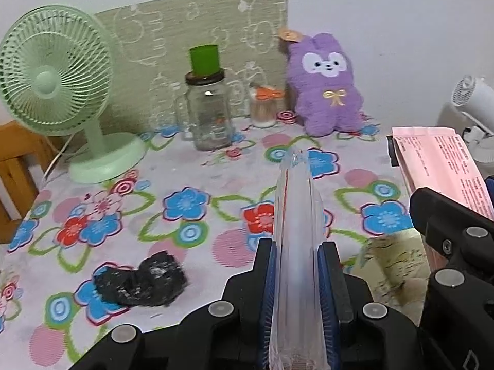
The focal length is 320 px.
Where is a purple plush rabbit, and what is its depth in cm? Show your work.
Position in the image: (327, 91)
Endpoints: (293, 93), (353, 80)
Apparent size = √((353 - 293)² + (93 - 80)²) = 61 px
Physical size ≈ 12.2 cm
Depth = focal length · physical size / apparent size = 320 · 12.2 / 61 = 64.0 cm
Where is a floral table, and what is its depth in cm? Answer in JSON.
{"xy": [198, 229], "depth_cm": 39.6}
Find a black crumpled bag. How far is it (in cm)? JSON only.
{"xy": [140, 281], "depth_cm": 28.8}
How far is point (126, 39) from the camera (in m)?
0.546
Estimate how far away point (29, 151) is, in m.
0.549
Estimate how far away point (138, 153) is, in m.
0.556
